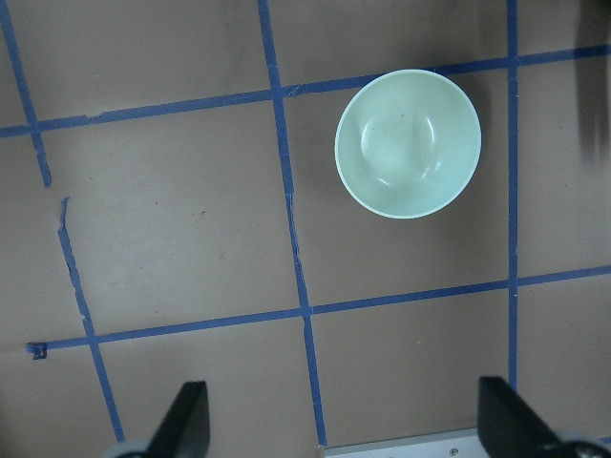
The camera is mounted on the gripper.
1. Does the green bowl fit in 8 cm of space side to side?
No
2. What is the distance between the camera and the green bowl in cm?
46.0
